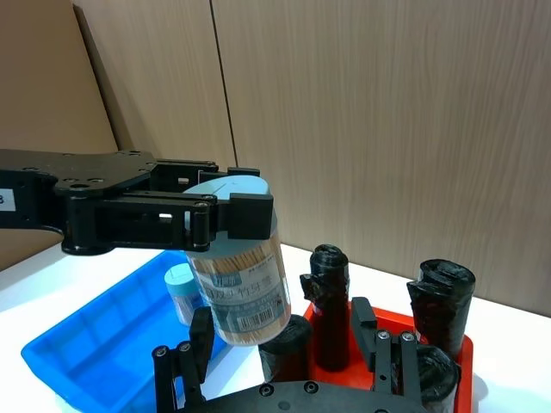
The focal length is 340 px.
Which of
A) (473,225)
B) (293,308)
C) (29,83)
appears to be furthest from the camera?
(29,83)

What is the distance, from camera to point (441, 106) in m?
0.418

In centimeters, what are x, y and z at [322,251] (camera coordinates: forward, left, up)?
(36.2, -5.2, -4.8)

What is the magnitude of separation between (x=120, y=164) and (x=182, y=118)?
1.870 feet

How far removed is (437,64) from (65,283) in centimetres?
71.1

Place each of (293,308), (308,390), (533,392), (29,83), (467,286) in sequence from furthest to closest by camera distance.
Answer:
(29,83) → (293,308) → (533,392) → (467,286) → (308,390)

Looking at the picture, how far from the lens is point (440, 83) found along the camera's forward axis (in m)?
0.409

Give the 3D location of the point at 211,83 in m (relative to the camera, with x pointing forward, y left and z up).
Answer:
(0.610, 0.113, 0.222)

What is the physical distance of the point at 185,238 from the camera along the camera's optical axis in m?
0.129

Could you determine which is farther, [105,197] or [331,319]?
[331,319]

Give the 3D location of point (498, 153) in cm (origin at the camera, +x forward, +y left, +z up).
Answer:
(40.5, -27.0, 6.4)

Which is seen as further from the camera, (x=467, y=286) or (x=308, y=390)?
(x=467, y=286)

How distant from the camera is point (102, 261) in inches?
27.34

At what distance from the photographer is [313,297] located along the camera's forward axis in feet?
1.200

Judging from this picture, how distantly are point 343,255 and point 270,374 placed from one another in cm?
14.1

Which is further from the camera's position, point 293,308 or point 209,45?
point 209,45

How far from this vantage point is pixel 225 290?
0.538 feet

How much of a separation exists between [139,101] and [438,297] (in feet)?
2.298

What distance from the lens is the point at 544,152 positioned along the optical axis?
37.9cm

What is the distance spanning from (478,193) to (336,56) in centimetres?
26.3

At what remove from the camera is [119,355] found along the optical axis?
463 mm

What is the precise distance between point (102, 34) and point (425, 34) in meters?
0.650

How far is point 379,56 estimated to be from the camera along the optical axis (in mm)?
435
